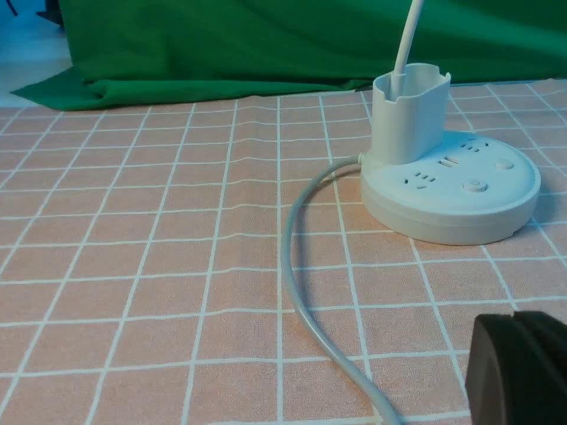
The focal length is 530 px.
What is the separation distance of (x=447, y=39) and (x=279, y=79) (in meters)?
0.19

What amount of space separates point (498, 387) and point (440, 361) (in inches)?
8.00

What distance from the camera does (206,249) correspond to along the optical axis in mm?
381

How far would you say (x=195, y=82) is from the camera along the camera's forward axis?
60.9 cm

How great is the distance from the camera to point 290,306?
0.33 m

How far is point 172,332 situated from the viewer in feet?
1.04

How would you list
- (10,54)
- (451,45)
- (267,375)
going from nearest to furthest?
(267,375) < (451,45) < (10,54)

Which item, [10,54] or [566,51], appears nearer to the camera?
[566,51]

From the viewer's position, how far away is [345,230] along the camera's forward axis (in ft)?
1.28

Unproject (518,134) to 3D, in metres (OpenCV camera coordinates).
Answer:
(0.222, -0.074, 0.497)

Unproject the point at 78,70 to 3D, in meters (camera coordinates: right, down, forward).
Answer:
(-0.232, -0.162, 0.624)

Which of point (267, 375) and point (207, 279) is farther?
point (207, 279)

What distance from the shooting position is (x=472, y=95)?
22.85 inches

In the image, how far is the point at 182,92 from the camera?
0.60m

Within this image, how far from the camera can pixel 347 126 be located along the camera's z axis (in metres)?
0.54

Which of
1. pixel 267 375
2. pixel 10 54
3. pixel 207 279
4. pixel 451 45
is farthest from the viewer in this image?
pixel 10 54

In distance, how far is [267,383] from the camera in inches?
11.08

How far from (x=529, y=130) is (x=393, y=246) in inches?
9.06

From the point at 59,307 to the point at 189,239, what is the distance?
0.10 metres

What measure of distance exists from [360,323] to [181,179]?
0.734ft

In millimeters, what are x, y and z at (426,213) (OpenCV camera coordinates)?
(97, 1, 360)

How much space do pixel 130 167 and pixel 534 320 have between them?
428 mm

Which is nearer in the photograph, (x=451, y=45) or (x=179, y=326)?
(x=179, y=326)
